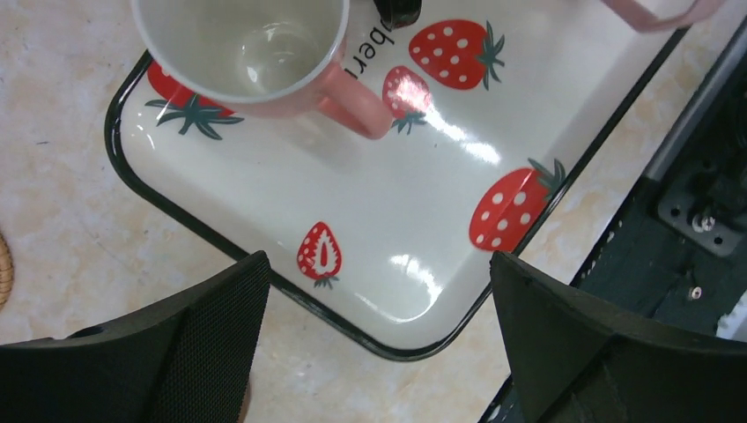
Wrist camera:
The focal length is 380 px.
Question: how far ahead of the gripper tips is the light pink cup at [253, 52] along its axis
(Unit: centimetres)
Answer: Around 15.5 cm to go.

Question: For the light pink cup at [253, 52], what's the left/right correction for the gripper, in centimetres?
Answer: 8.2 cm left.

